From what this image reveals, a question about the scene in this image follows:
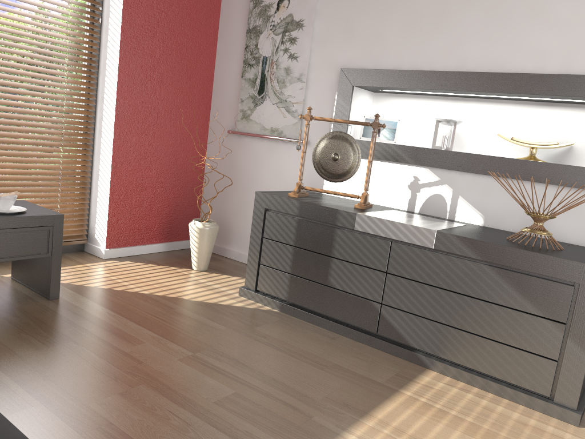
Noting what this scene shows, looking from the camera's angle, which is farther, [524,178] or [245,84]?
[245,84]

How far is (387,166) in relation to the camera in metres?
2.93

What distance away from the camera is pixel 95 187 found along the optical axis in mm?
3313

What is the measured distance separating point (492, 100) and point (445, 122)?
28 centimetres

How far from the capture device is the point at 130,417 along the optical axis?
159 cm

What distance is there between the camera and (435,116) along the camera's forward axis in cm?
300

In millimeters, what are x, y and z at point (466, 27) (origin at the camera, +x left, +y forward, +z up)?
(-900, 2623, 992)

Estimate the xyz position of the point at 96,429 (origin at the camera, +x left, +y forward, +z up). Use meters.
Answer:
(0.58, 1.51, -0.62)

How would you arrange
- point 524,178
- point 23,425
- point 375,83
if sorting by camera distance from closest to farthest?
point 23,425
point 524,178
point 375,83

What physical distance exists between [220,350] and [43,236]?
3.32 ft

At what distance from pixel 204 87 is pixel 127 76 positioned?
25.5 inches

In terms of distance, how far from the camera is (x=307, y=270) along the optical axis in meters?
2.62

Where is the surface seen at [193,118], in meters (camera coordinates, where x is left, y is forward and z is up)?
(0.71, 3.65, 0.73)

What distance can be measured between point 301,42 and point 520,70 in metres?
1.35

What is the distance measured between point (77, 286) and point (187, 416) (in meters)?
1.37

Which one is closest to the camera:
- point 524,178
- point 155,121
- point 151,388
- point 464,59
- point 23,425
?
point 23,425

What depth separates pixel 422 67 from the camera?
2.78 m

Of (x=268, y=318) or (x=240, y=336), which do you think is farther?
(x=268, y=318)

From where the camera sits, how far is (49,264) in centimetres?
244

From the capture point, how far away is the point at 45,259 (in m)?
2.46

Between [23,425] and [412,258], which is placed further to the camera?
[412,258]

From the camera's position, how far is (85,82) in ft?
10.4

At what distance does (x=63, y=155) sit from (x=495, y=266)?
2545 mm
